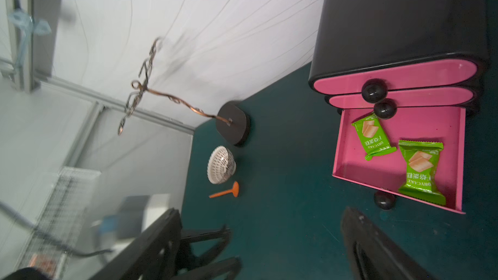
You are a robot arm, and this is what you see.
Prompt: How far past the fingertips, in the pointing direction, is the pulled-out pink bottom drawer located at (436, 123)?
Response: 20.4 centimetres.

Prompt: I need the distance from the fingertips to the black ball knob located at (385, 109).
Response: 27.3 centimetres.

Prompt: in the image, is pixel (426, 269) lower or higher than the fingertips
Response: Lower.

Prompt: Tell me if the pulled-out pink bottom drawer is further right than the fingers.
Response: Yes.

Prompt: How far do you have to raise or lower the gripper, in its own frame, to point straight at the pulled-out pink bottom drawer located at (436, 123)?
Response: Down by 5.6 centimetres.

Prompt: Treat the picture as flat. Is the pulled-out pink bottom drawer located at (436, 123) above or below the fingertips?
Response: Above.

